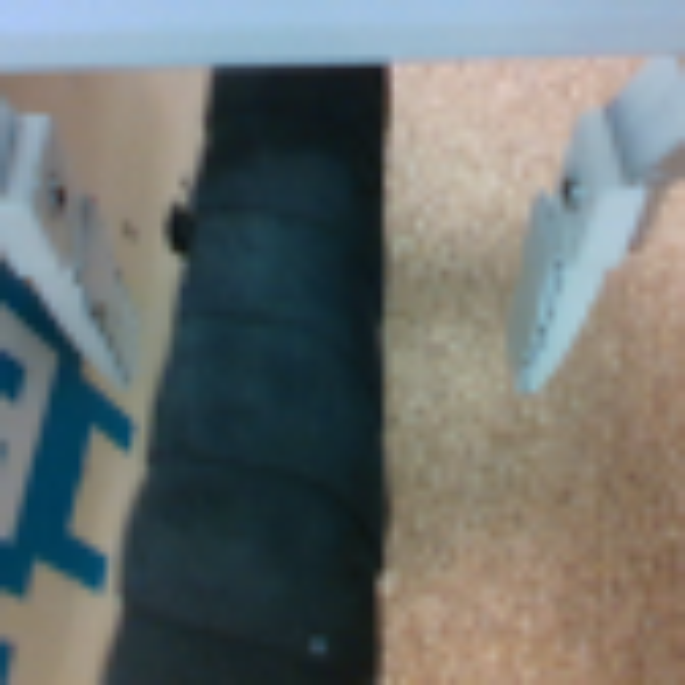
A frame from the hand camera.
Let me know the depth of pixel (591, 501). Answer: roughly 24.1 centimeters
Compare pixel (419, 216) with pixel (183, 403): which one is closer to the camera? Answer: pixel (183, 403)
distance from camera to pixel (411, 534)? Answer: roughly 24.9 centimeters
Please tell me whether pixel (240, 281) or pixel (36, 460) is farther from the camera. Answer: pixel (36, 460)
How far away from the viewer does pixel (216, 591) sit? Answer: roughly 8.9 centimeters
